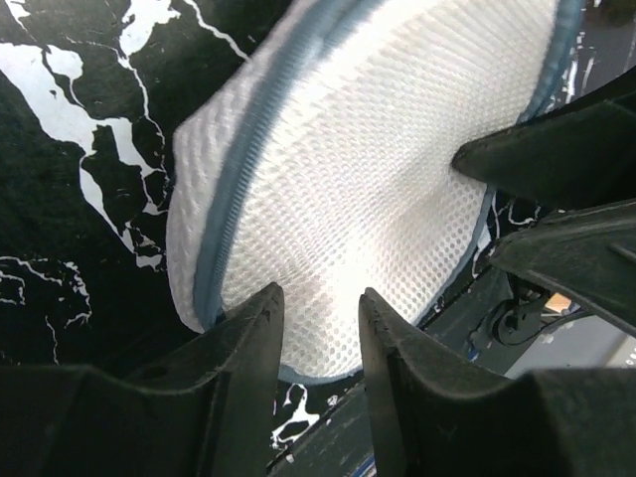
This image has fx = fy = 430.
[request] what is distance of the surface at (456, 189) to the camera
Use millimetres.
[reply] 196 millimetres.
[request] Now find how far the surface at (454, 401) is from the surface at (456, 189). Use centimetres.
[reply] 16.3 centimetres.
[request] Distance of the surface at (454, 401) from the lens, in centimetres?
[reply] 4.6 centimetres.
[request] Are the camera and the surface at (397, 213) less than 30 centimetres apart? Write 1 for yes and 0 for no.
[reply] 1
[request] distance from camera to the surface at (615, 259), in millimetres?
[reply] 139 millimetres.
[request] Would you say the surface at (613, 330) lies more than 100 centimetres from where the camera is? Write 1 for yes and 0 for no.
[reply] 0
